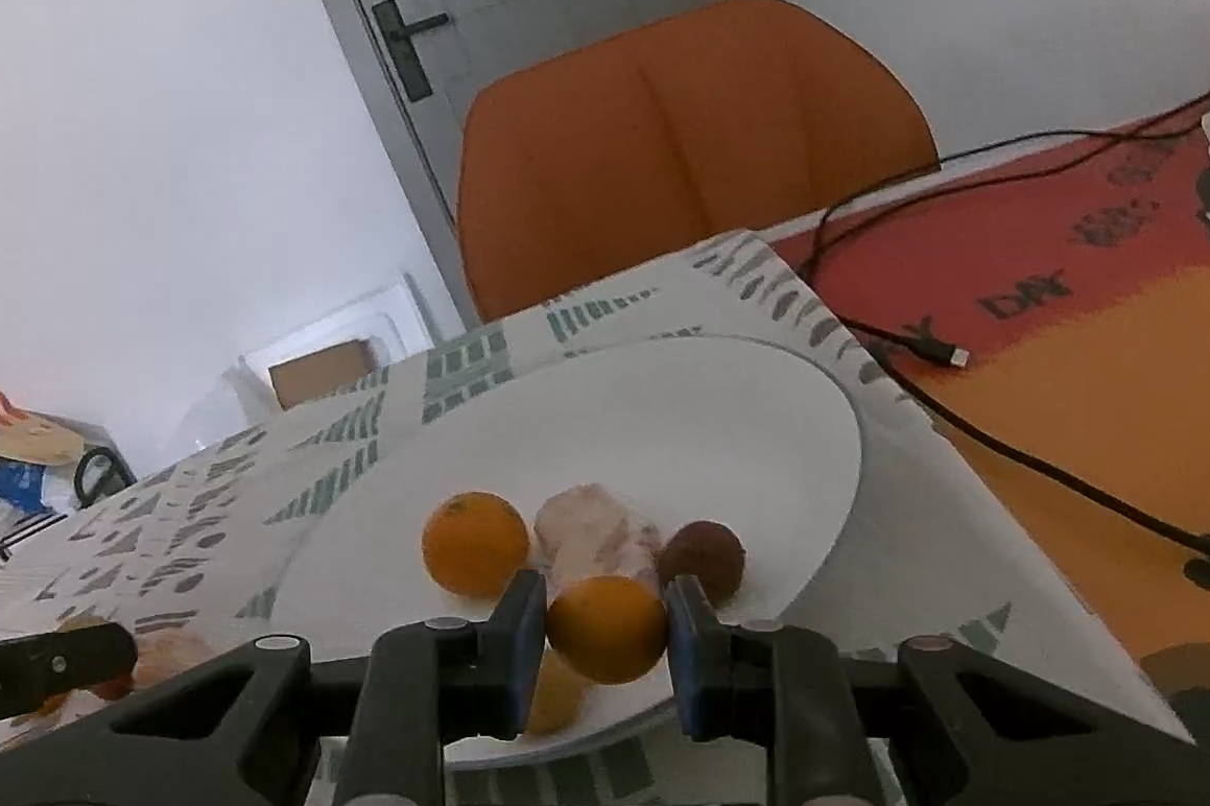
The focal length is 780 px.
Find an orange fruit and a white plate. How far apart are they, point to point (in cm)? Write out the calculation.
Orange fruit: at (475, 541), depth ≈ 25.7 cm
White plate: at (736, 432), depth ≈ 27.4 cm
Gap across the image ≈ 9.7 cm
Depth gap = 27.4 - 25.7 = 1.7 cm
Straight-line distance = sqrt(gap across the image^2 + depth gap^2) = sqrt(9.7^2 + 1.7^2) = 9.8 cm
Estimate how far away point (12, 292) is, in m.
1.531
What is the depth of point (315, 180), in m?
1.586
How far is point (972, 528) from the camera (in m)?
0.203
